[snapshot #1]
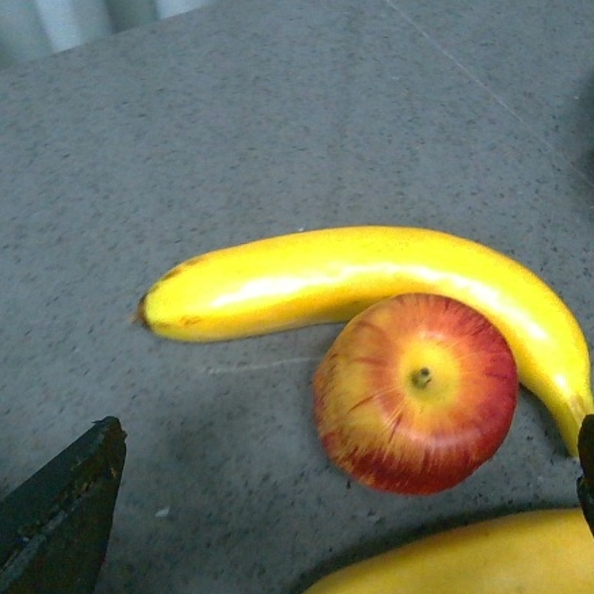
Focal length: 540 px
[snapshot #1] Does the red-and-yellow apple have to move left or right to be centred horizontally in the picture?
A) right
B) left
B)
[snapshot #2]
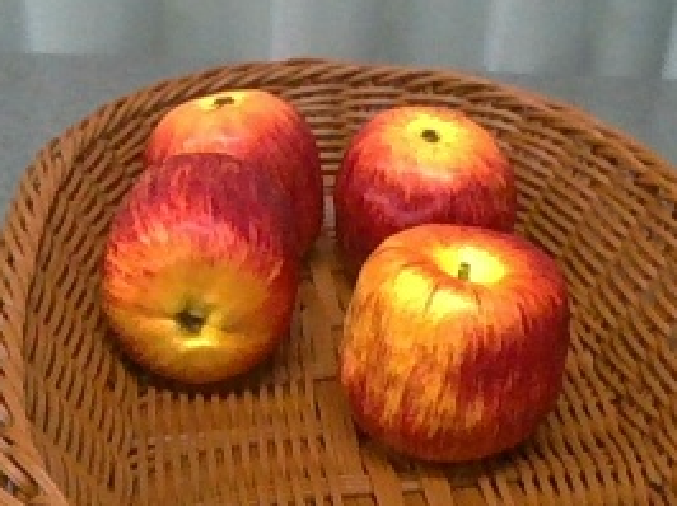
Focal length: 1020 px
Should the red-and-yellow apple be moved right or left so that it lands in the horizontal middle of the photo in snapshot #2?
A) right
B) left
B)
